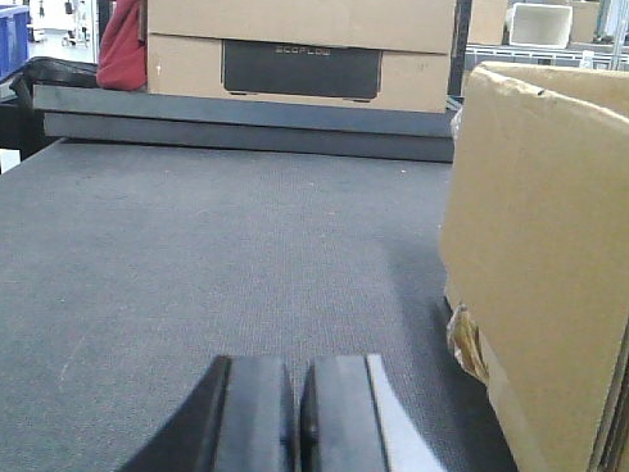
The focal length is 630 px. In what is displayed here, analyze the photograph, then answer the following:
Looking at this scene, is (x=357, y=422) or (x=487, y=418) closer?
(x=357, y=422)

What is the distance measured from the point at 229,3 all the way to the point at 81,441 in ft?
2.32

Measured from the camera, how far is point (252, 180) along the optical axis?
824 mm

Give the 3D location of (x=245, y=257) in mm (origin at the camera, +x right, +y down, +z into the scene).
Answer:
(-65, 20, 594)

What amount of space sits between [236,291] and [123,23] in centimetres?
54.9

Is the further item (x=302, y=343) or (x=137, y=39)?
(x=137, y=39)

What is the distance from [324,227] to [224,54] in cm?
37.1

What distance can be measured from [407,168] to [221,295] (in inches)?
18.97

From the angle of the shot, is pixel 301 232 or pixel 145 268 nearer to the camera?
pixel 145 268

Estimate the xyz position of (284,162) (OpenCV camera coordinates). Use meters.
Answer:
(-0.043, -0.107, 0.908)

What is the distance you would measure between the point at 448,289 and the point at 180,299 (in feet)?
0.72

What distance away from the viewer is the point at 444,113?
95.1cm

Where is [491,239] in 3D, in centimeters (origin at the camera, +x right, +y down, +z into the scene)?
(10.6, 0.2, 38.8)

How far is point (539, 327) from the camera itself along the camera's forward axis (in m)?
0.30

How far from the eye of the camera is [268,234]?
2.152ft

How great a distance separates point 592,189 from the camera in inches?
10.22

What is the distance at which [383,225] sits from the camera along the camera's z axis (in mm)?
708

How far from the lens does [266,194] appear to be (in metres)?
0.78

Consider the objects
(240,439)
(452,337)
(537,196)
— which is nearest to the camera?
(240,439)

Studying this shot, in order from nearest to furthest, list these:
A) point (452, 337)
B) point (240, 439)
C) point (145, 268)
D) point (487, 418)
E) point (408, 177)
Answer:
point (240, 439)
point (487, 418)
point (452, 337)
point (145, 268)
point (408, 177)

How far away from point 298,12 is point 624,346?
776mm

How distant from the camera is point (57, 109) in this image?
35.55 inches

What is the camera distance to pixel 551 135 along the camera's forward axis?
0.31 m
